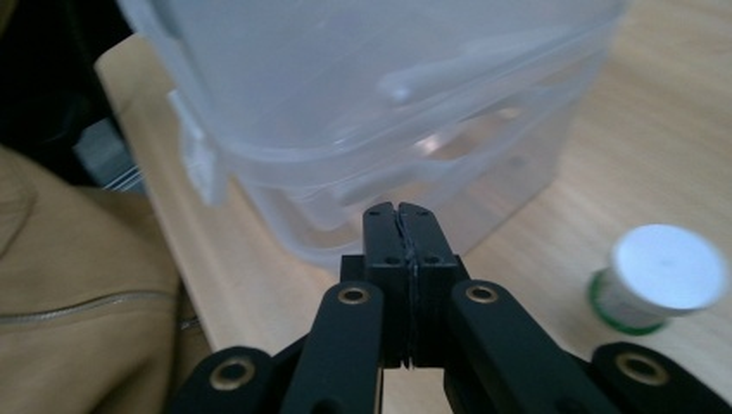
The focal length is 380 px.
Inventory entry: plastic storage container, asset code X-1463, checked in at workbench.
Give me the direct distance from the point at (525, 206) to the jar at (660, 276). 3.8 in
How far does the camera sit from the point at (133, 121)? 16.7 in
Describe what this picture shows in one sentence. A black gripper points toward a translucent plastic container on a light wooden table, with a small white-topped tub to the right and tan fabric with a zipper at the left.
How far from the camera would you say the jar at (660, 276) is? 6.4 in
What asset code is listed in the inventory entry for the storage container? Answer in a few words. X-1463
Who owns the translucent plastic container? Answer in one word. Unknown
